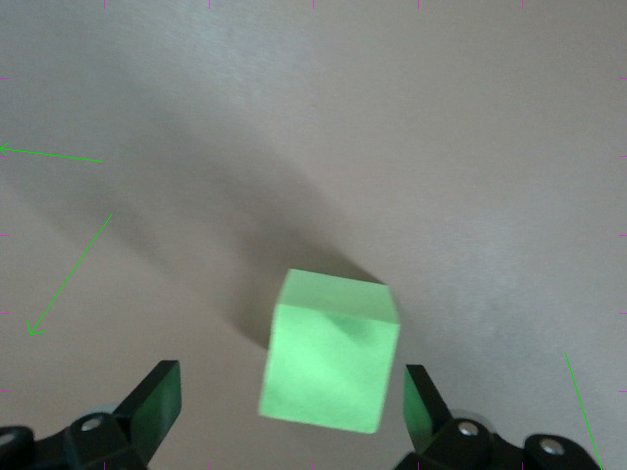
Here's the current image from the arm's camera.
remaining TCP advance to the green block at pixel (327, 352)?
9 millimetres
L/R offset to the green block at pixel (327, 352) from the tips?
15 millimetres right
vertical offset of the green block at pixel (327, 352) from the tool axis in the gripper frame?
10 millimetres up
